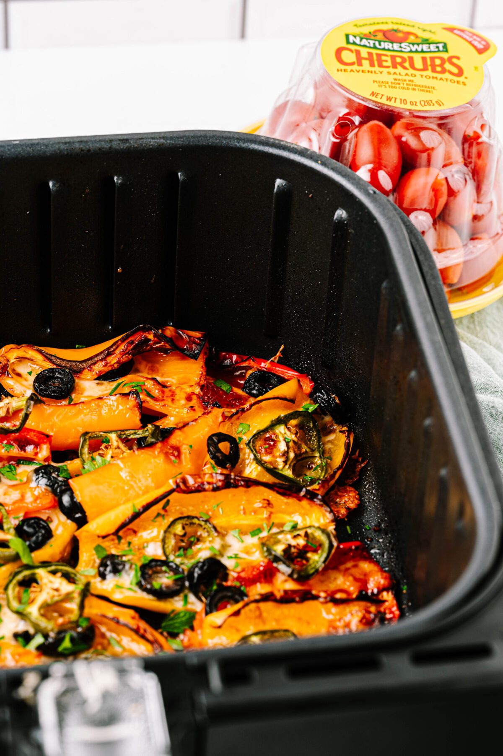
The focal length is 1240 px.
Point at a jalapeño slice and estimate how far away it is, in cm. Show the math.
Position in the image: (46, 596)
Opposite edges: (5, 586), (82, 603)
Apparent size = √((82 - 5)² + (603 - 586)²) = 79 px
Real size ≈ 2.6 cm
Depth = focal length × real size / apparent size = 1240 × 2.6 / 79 = 40.8 cm
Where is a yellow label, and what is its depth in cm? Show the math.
Position in the image: (407, 61)
Opposite edges: (321, 52), (483, 69)
Apparent size = √((483 - 321)² + (69 - 52)²) = 163 px
Real size ≈ 7.6 cm
Depth = focal length × real size / apparent size = 1240 × 7.6 / 163 = 57.8 cm
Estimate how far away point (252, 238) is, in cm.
50.6
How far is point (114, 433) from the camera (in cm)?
47.0
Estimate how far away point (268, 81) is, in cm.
76.2
